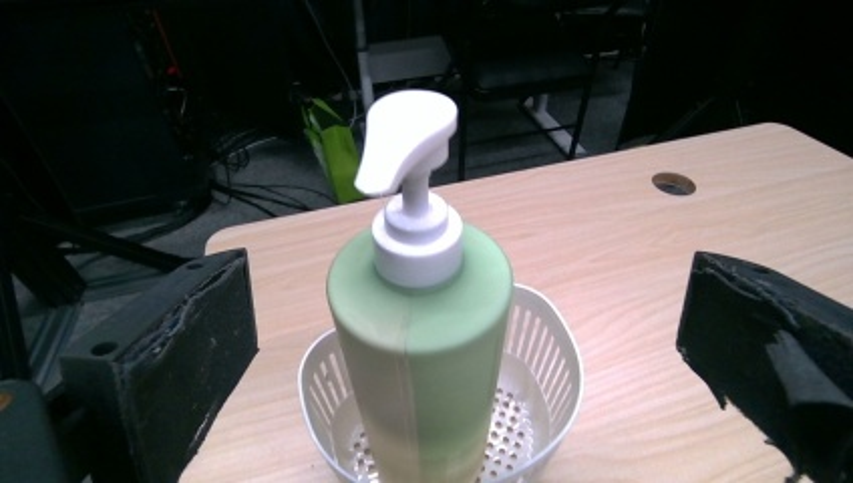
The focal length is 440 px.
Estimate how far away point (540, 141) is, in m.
1.745
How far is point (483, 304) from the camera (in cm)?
14.5
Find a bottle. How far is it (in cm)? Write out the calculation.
Pixel: (419, 288)
Edges: (328, 286), (512, 286)
Span in pixels = 512 - 328 = 184 px
Real span ≈ 6.4 cm
Depth = focal length × real span / span in pixels = 440 × 6.4 / 184 = 15.3 cm
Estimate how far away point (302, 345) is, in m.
0.378
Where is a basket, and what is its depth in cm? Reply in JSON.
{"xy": [540, 379], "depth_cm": 30.4}
